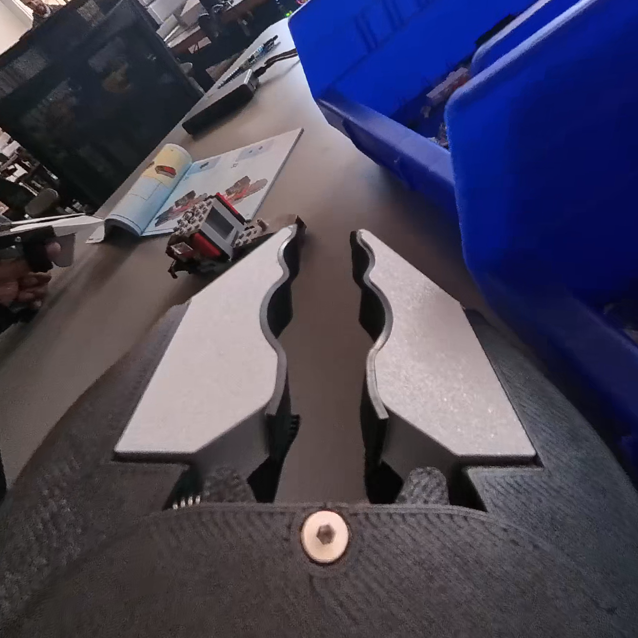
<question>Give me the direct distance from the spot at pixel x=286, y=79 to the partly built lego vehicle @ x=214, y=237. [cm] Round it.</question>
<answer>about 34 cm</answer>
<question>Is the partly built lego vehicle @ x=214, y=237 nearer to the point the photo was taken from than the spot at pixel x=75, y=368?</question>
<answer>yep</answer>
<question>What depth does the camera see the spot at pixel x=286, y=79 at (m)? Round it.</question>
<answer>about 0.49 m</answer>
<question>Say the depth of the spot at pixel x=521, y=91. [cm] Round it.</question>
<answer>about 9 cm</answer>
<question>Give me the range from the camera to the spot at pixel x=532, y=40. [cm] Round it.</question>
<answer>about 9 cm</answer>
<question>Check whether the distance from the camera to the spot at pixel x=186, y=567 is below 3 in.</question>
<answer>yep</answer>
